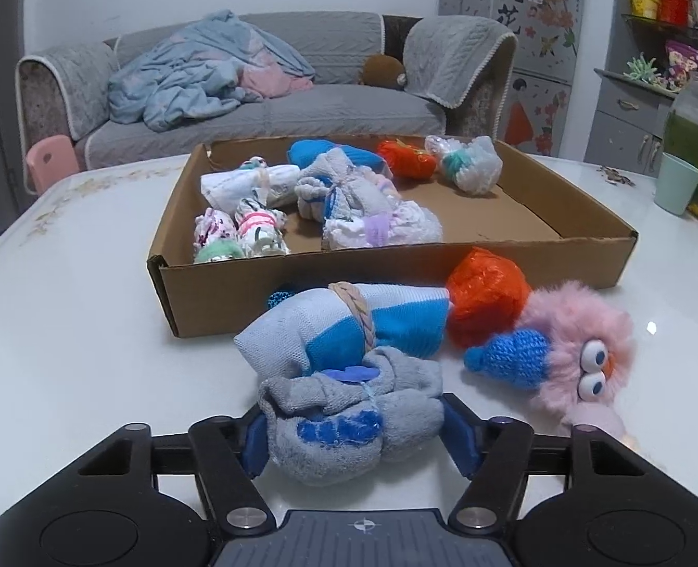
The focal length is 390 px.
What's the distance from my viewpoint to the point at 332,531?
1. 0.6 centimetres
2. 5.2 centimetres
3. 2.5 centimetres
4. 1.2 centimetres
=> 2
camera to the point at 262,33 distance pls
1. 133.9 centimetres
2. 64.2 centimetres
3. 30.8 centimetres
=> 1
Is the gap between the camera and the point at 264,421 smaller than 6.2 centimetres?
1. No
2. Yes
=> 1
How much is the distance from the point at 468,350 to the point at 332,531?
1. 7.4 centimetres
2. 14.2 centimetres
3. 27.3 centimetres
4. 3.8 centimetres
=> 2
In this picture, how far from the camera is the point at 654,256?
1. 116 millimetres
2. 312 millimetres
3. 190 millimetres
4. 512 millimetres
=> 2
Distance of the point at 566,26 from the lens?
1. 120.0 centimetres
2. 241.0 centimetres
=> 1
